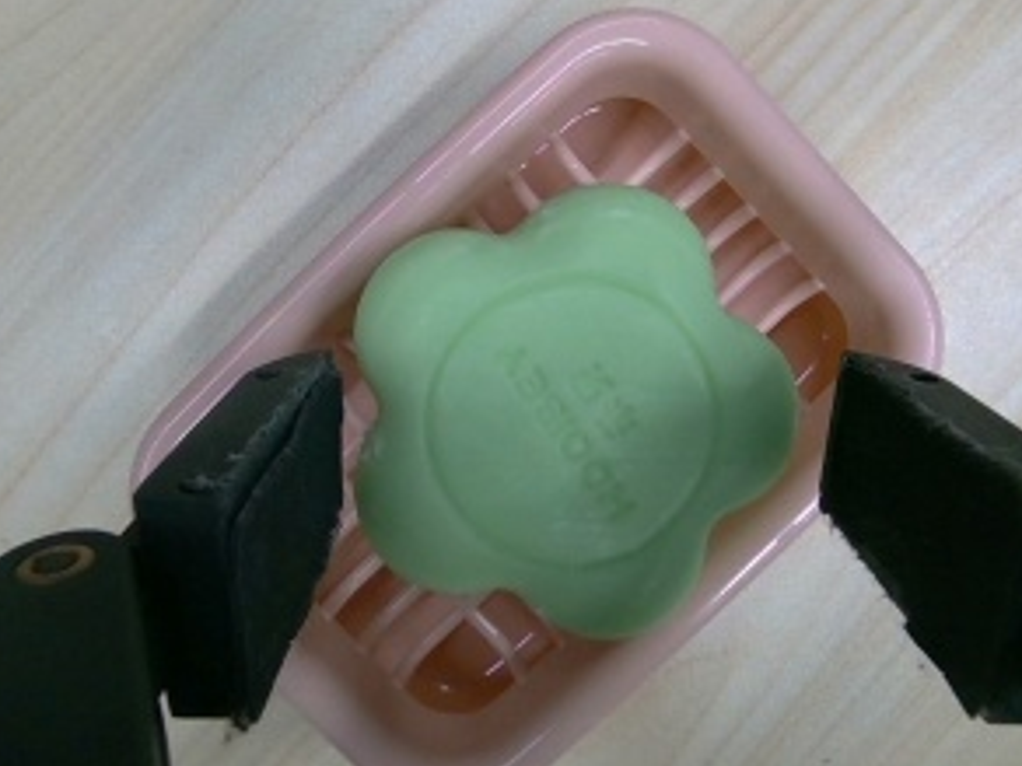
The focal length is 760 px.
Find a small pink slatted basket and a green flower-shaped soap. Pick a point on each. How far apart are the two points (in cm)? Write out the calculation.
Small pink slatted basket: pixel (439, 680), depth ≈ 14.0 cm
Green flower-shaped soap: pixel (586, 424), depth ≈ 10.1 cm
Offset across the image ≈ 5.6 cm
Depth offset = 14.0 - 10.1 = 3.9 cm
Distance = sqrt(offset across the image^2 + depth offset^2) = sqrt(5.6^2 + 3.9^2) = 6.8 cm
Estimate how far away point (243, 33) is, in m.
0.146
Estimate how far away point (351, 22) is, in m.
0.147
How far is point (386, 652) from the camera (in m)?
0.136
